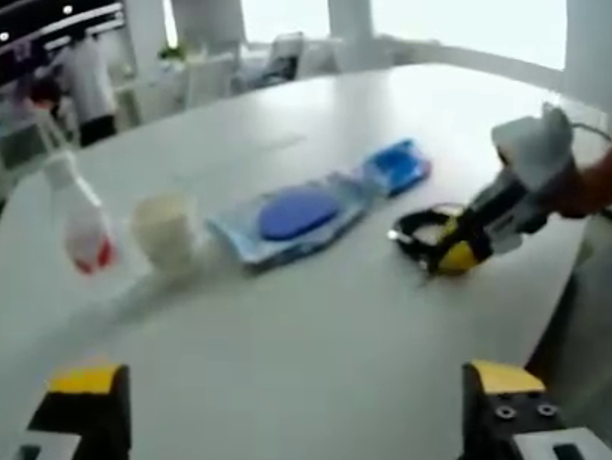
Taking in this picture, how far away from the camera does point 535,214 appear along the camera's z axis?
0.249 metres

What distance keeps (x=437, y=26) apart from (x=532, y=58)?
813mm

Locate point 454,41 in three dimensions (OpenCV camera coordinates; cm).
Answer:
(117.7, -147.0, 203.2)

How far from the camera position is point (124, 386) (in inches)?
3.46

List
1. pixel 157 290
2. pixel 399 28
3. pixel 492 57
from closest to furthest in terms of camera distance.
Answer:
1. pixel 157 290
2. pixel 492 57
3. pixel 399 28

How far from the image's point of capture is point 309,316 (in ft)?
0.952

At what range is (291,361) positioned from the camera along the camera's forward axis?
25.0 cm

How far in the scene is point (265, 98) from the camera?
1.073m

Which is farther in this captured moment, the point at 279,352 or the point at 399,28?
the point at 399,28

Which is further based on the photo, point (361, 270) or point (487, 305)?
point (361, 270)

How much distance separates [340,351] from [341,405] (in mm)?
51

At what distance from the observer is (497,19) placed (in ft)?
5.483

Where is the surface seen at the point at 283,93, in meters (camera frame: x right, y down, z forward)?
(-0.078, -0.501, 1.115)

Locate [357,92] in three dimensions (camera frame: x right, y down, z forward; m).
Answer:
(0.183, -0.486, 1.062)

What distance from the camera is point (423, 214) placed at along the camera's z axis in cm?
39.9

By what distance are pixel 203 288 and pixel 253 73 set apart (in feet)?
9.810

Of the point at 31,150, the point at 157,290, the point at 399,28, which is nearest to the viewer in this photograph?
the point at 157,290

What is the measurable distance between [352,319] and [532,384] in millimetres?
210

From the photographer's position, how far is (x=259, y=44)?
3.582 meters

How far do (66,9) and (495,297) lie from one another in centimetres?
656.0

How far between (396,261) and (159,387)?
26.7 centimetres

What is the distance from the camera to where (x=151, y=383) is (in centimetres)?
23.2

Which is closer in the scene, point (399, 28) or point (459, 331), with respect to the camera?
point (459, 331)
